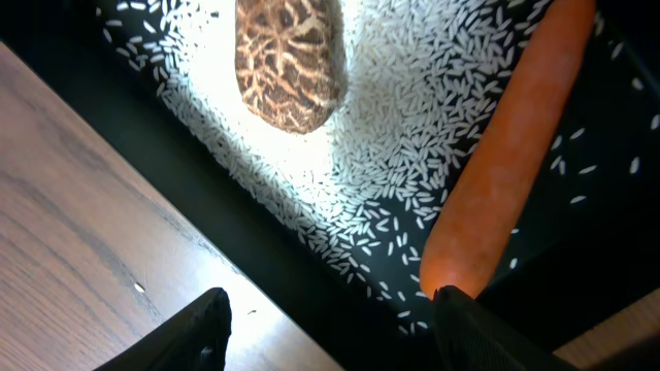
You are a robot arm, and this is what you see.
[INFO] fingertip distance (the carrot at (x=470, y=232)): 7.2 cm.
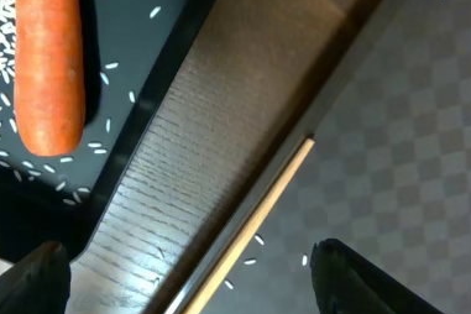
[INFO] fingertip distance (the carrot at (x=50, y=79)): 10.6 cm.
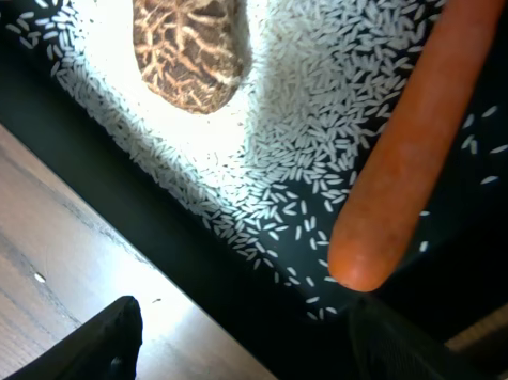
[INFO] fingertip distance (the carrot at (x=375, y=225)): 7.1 cm.
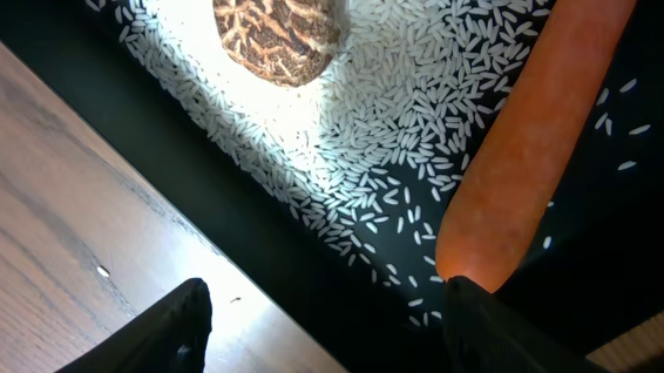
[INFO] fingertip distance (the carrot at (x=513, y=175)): 7.6 cm.
